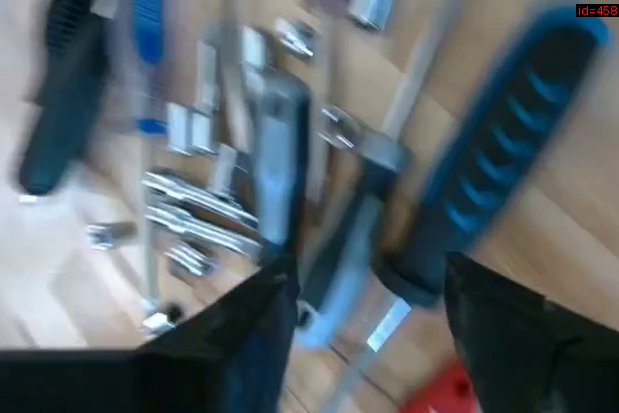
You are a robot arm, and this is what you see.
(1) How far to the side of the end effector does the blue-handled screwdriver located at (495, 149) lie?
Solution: right: 47 mm
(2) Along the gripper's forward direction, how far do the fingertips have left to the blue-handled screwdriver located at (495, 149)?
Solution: ~38 mm
